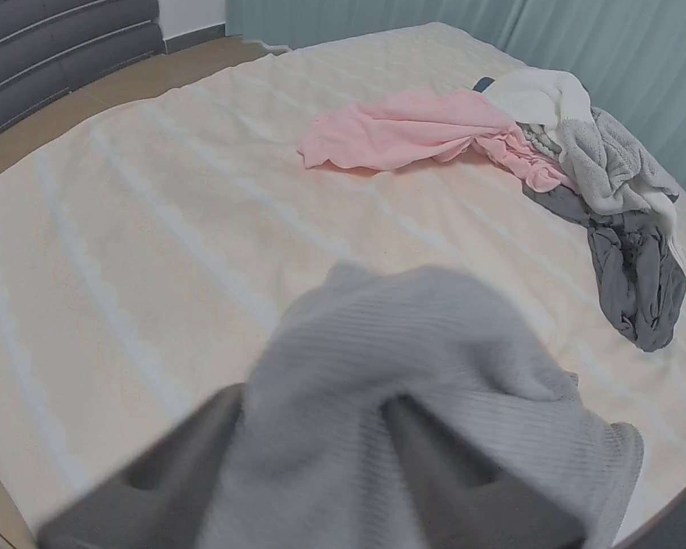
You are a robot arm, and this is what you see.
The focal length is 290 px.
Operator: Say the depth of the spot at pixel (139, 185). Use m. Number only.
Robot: 0.226
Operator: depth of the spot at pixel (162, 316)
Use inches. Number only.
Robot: 6.9
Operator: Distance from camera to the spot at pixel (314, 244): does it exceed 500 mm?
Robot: No.
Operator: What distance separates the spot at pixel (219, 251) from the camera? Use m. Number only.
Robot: 0.211
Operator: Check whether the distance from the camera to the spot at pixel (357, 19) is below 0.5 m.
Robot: No.
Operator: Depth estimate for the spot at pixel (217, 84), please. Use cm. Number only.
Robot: 34.9
